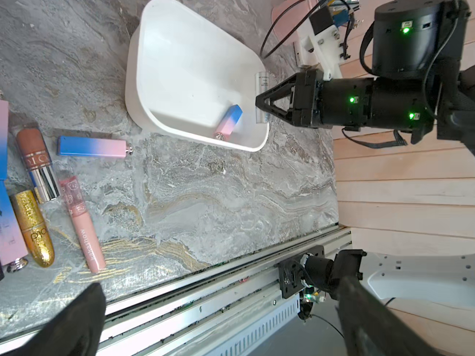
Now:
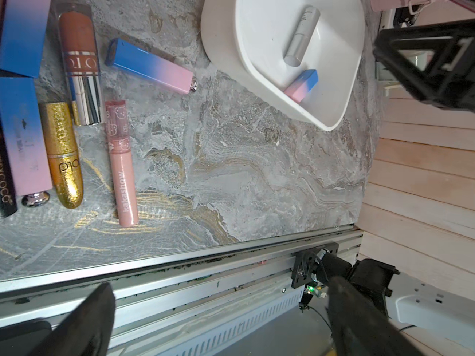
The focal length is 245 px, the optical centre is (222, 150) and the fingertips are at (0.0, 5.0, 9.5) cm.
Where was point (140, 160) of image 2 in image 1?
[99, 217]
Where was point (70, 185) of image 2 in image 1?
[42, 249]
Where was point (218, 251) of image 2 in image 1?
[196, 279]
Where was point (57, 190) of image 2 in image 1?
[32, 255]
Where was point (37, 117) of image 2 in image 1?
[9, 205]
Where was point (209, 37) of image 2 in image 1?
[133, 112]
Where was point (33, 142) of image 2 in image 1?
[8, 223]
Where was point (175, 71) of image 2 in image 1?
[111, 144]
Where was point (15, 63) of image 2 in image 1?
out of view
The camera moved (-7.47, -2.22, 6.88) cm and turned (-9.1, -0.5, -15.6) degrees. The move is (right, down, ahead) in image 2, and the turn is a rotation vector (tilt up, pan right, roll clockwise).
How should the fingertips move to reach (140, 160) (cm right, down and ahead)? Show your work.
Match in image 1: (99, 217)
Lens distortion: small
With the camera's turn undone = (99, 217) rotated by (9.1, 0.5, 15.6) degrees = (96, 143)
Shift in x = 96 - 140 = -44 px
Pixels from centre = 96 - 222 = -126 px
Depth = (focal length · move right - pixels from centre · move ahead) / shift = (245 · (-7.47) - (-126) · 6.88) / (-44) = (-1830.15 - (-866.88)) / (-44) = -963.27 / (-44) = 21.9 cm
Right of the camera = (x - centre x) · depth / focal length = (140 - 222) · 21.9 / 245 = -7.3 cm
Down from the camera = (y - centre y) · depth / focal length = (160 - 150) · 21.9 / 245 = 0.9 cm
From the fingertips = (right, down, depth) - fingertips = (-7.3, 0.9, 21.9) - (0.0, 5.0, 9.5) = (-7.3, -4.1, 12.4) cm
If I closed now, would that point be between the fingertips? no
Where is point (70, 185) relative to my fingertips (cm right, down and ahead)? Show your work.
Match in image 1: (42, 249)
Lens distortion: small
With the camera's turn undone = (42, 249) rotated by (9.1, 0.5, 15.6) degrees = (37, 158)
Shift in x = 37 - 70 = -33 px
Pixels from centre = 37 - 222 = -185 px
Depth = (focal length · move right - pixels from centre · move ahead) / shift = (245 · (-7.47) - (-185) · 6.88) / (-33) = (-1830.15 - (-1272.8)) / (-33) = -557.35 / (-33) = 16.9 cm
Right of the camera ≈ -10.4 cm
Down from the camera ≈ 2.2 cm
From the fingertips = (right, down, depth) - fingertips = (-10.4, 2.2, 16.9) - (0.0, 5.0, 9.5) = (-10.4, -2.8, 7.4) cm
If I closed now, would that point be between the fingertips? no
